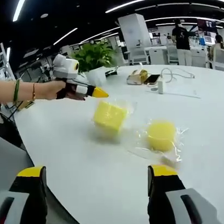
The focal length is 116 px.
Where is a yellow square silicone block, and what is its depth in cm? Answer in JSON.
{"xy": [110, 115], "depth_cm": 34.5}
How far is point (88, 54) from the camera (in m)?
0.699
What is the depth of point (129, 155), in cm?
27.5
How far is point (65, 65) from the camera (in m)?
0.314
